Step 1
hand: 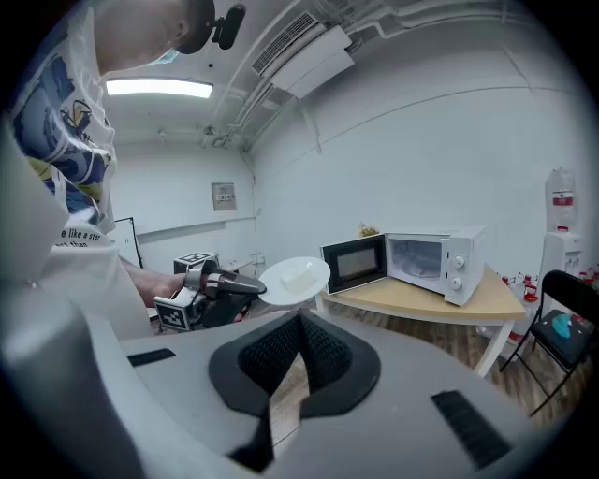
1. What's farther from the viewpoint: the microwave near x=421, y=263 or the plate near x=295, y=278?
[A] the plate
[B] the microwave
B
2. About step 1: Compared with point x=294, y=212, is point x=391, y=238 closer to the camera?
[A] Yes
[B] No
A
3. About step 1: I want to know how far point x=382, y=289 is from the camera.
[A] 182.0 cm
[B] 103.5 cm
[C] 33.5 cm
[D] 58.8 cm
D
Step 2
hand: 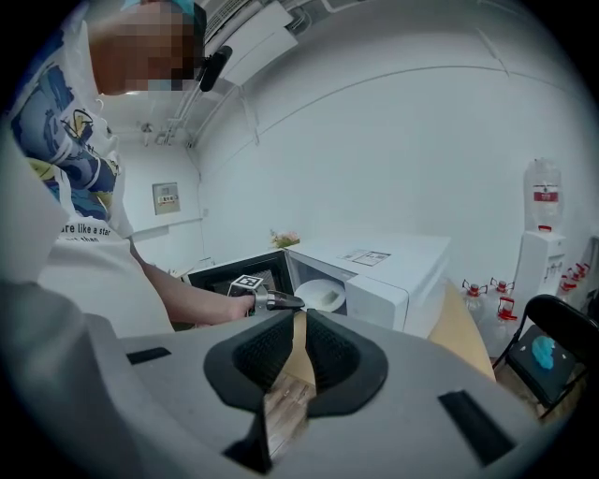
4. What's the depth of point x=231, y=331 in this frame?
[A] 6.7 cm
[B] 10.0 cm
A
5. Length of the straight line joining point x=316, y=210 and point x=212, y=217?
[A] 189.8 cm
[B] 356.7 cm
A
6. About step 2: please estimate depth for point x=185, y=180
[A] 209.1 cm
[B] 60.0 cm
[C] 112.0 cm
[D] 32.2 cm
A
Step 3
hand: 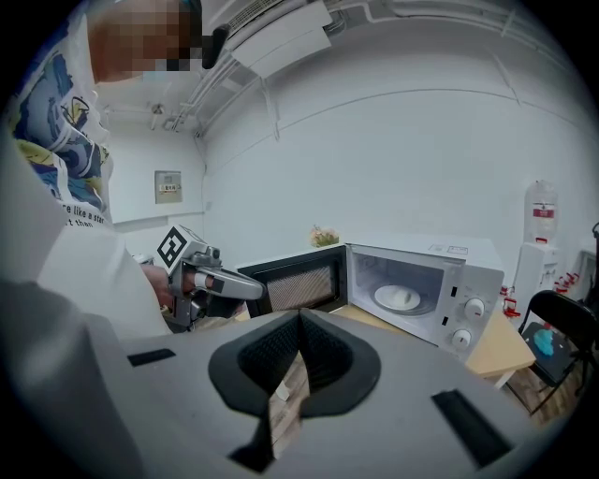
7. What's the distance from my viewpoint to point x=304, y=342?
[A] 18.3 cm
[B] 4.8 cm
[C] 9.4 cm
C
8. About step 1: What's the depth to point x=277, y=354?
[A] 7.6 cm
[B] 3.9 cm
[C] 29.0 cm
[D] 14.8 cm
A
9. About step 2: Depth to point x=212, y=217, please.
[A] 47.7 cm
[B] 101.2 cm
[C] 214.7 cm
C
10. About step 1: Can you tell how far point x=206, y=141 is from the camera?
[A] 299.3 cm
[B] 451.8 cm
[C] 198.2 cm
C
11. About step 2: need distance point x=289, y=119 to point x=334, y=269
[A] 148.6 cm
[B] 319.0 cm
A
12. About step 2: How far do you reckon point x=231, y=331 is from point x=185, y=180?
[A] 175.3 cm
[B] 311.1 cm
B
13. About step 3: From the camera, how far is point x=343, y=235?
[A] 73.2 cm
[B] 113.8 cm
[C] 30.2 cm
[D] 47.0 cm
B
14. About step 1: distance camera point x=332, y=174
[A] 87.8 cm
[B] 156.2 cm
B
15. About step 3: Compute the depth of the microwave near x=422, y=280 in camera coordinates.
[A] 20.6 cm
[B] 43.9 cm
B
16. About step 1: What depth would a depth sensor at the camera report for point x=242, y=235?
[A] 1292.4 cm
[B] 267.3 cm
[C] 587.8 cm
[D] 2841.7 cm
B
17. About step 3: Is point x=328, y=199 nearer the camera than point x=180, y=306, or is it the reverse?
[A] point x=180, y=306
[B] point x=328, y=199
A
